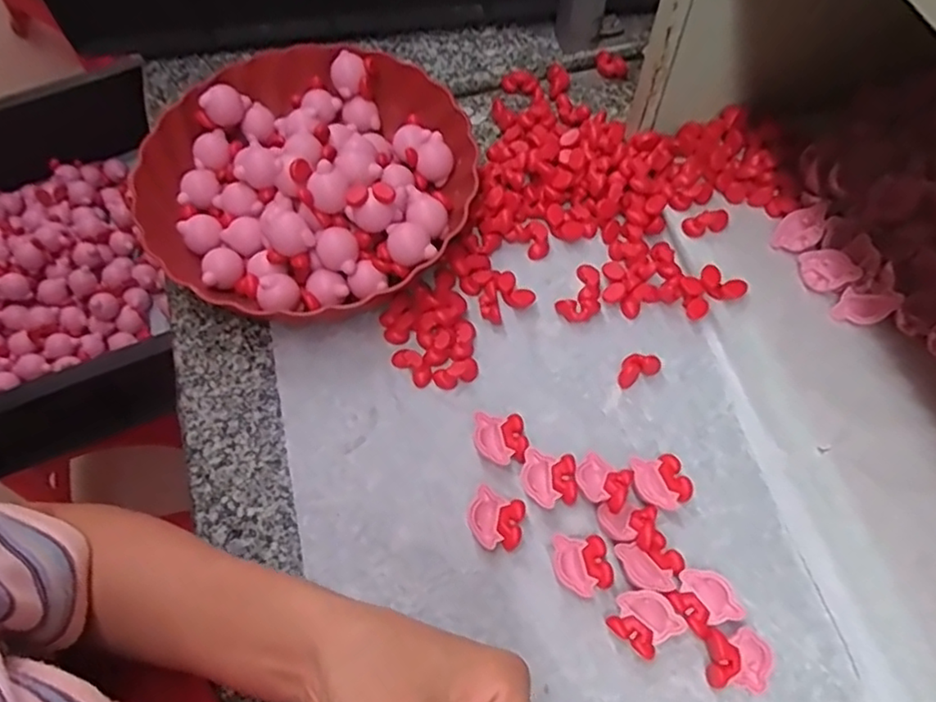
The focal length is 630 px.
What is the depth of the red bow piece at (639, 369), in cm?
43.1
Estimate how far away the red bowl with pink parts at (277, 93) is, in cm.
46.5
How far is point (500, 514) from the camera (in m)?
0.38
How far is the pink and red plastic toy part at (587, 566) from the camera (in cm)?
37.9
